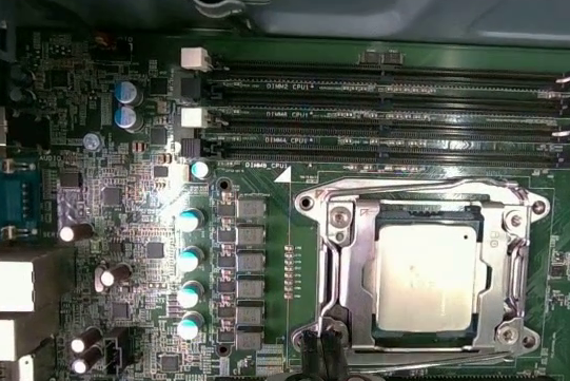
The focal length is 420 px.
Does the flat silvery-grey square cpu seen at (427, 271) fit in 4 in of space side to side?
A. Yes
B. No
A. Yes

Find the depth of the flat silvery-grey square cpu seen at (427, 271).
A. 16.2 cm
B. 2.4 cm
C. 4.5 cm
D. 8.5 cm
A. 16.2 cm

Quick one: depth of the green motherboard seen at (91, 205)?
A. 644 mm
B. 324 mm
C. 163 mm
C. 163 mm

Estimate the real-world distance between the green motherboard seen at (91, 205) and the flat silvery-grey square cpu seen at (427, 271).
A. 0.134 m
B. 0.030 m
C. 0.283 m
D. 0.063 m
A. 0.134 m

